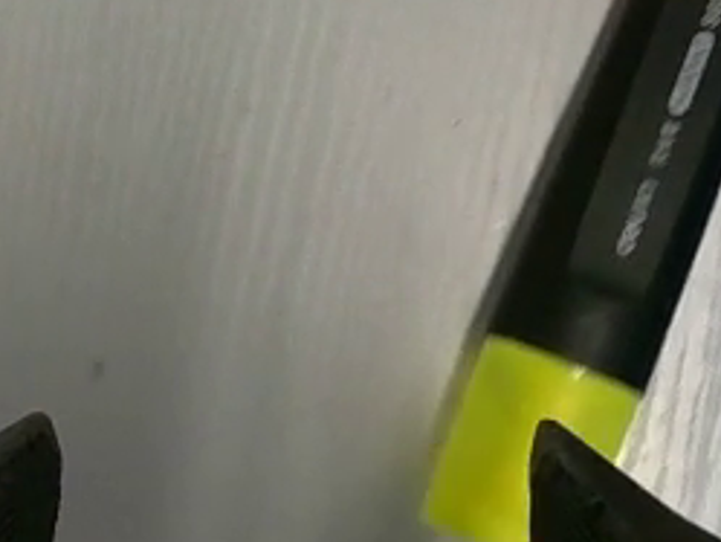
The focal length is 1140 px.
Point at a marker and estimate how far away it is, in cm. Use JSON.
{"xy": [571, 349], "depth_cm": 17.8}
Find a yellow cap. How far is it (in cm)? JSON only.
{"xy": [519, 389], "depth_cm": 17.9}
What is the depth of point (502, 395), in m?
0.180
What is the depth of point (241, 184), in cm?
19.6
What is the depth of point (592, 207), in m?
0.181
